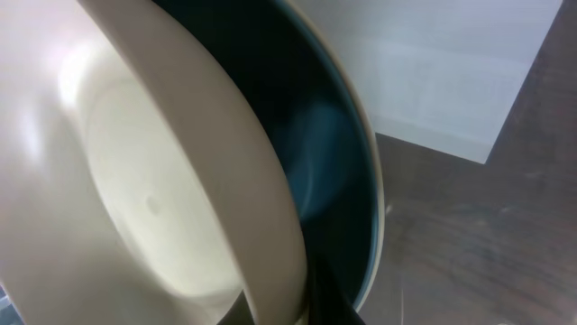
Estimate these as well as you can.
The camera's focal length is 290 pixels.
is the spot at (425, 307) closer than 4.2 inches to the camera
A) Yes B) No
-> B
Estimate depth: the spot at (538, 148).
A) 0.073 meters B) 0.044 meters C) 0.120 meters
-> C
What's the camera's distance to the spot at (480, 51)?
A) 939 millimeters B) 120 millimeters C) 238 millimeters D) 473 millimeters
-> B
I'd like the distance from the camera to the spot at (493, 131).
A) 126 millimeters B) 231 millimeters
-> A
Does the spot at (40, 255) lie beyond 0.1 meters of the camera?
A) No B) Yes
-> B
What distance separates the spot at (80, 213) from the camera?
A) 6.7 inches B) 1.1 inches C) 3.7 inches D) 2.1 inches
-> A
